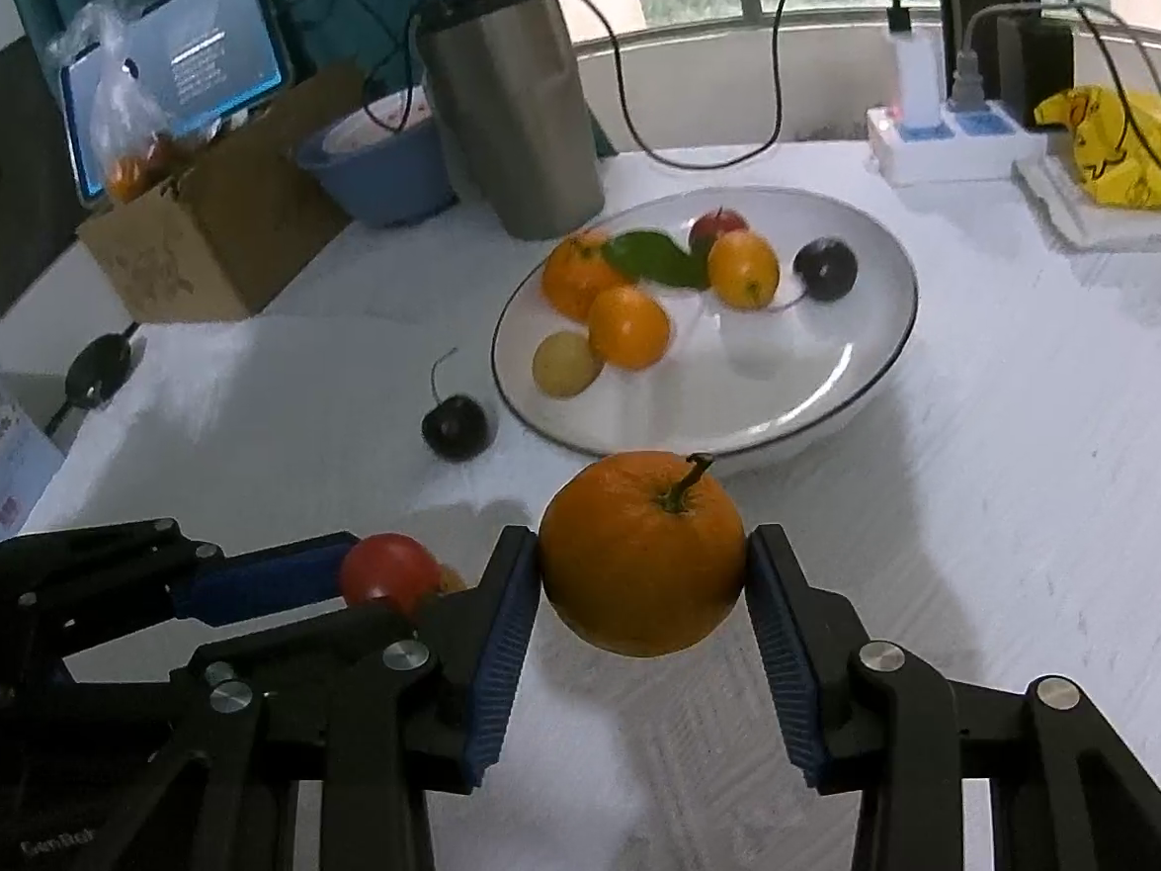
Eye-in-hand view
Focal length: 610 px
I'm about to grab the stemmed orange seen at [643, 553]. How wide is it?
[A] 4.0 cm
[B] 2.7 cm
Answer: [A] 4.0 cm
